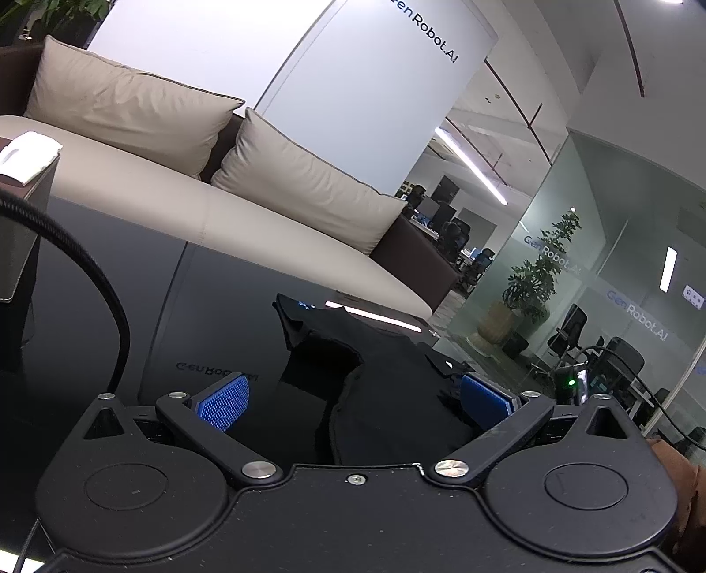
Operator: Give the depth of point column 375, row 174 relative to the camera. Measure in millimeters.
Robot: ~1804 mm
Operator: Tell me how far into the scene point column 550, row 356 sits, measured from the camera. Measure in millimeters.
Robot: ~2655 mm
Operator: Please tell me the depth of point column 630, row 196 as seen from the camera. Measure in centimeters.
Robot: ~193.6 cm
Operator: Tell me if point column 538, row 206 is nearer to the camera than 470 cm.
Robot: yes
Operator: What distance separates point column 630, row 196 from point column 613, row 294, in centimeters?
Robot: ~83.9 cm
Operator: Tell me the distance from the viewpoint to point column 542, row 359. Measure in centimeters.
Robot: ~271.1 cm
